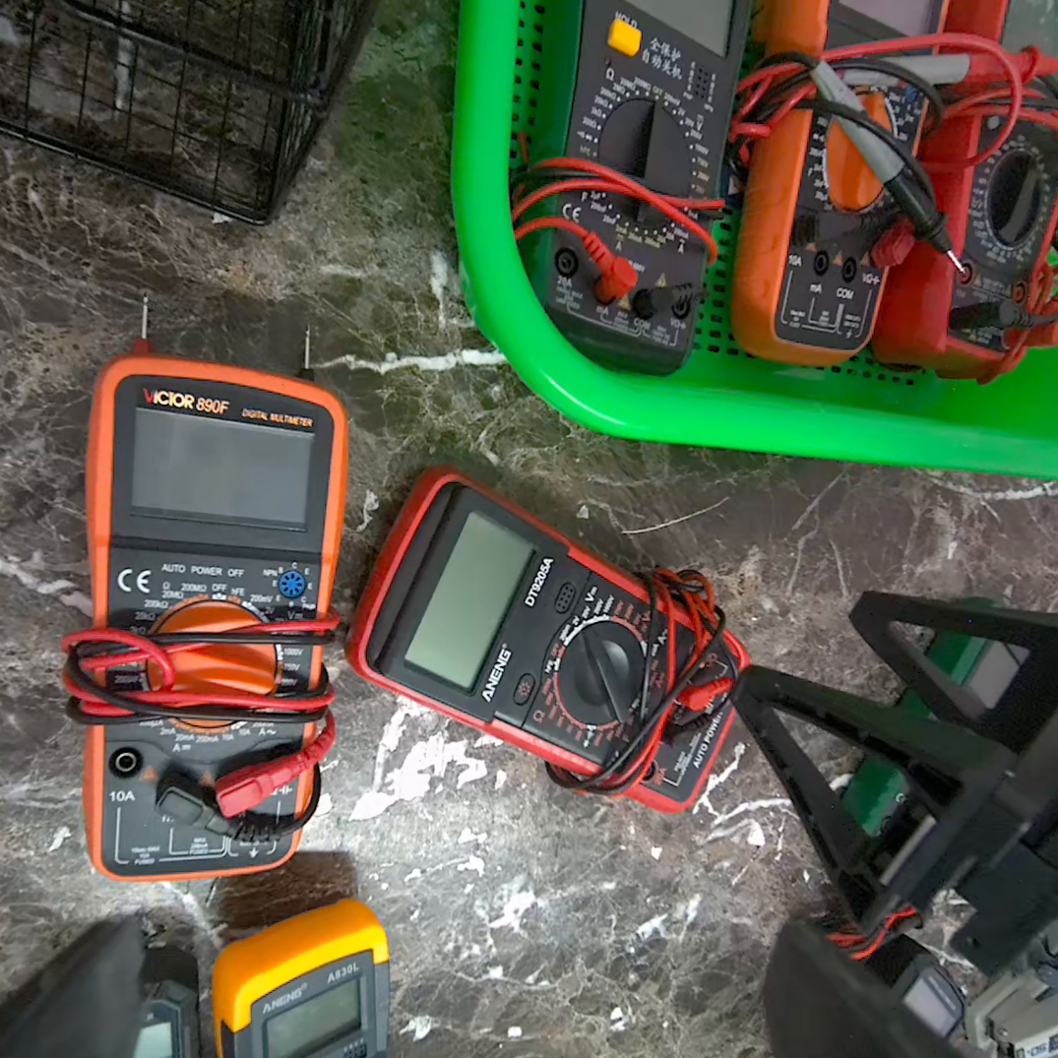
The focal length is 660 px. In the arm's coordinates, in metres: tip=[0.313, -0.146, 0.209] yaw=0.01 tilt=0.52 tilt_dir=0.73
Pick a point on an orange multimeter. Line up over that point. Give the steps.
Orange multimeter: pixel (195, 680)
Where the gripper would land: (286, 685)
Offset right in the picture ≈ -0.029 m
Offset up in the picture ≈ 0.004 m
Picture right, in the arm's axes = (cos(yaw), sin(yaw)) = (cos(0.01), sin(0.01)) = (1.000, 0.010)
Picture up, in the arm's axes = (-sin(yaw), cos(yaw)) = (-0.010, 1.000)
Move = offset right × picture right + offset up × picture up = -0.029 × (1.000, 0.010) + 0.004 × (-0.010, 1.000) = (-0.029, 0.004) m
Target = tip + move = (0.313, -0.146) + (-0.029, 0.004) = (0.284, -0.142) m
Length of the move = √((-0.029)² + 0.004²) = 0.029 m
Lined up already (within 0.02 m)? 0.029 ≥ 0.02, so no
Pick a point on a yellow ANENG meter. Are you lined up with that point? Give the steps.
Yellow ANENG meter: pixel (300, 984)
Where the gripper would land: (286, 685)
Offset right in the picture ≈ 0.004 m
Offset up in the picture ≈ -0.115 m
Picture right, in the arm's axes = (cos(yaw), sin(yaw)) = (cos(0.01), sin(0.01)) = (1.000, 0.010)
Picture up, in the arm's axes = (-sin(yaw), cos(yaw)) = (-0.010, 1.000)
Move = offset right × picture right + offset up × picture up = 0.004 × (1.000, 0.010) + (-0.115) × (-0.010, 1.000) = (0.005, -0.115) m
Target = tip + move = (0.313, -0.146) + (0.005, -0.115) = (0.318, -0.261) m
Length of the move = √(0.005² + (-0.115)²) = 0.115 m
Lined up (within 0.02 m)? 0.115 ≥ 0.02, so no
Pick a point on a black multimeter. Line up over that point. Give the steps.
Black multimeter: pixel (642, 61)
Where the gripper would land: (286, 685)
Offset right in the picture ≈ 0.139 m
Offset up in the picture ≈ 0.214 m
Picture right, in the arm's axes = (cos(yaw), sin(yaw)) = (cos(0.01), sin(0.01)) = (1.000, 0.010)
Picture up, in the arm's axes = (-sin(yaw), cos(yaw)) = (-0.010, 1.000)
Move = offset right × picture right + offset up × picture up = 0.139 × (1.000, 0.010) + 0.214 × (-0.010, 1.000) = (0.137, 0.215) m
Target = tip + move = (0.313, -0.146) + (0.137, 0.215) = (0.450, 0.069) m
Length of the move = √(0.137² + 0.215²) = 0.255 m
Lined up already (within 0.02 m)? 0.255 ≥ 0.02, so no
